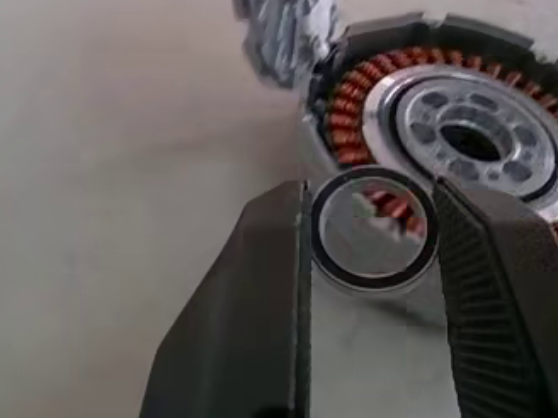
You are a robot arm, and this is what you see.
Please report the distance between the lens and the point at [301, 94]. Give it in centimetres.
16.6
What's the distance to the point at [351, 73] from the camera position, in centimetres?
18.2
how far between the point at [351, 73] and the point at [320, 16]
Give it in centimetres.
2.2
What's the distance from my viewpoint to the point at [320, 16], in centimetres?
16.7
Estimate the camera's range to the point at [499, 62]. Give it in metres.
0.198
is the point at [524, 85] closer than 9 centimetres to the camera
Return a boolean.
false
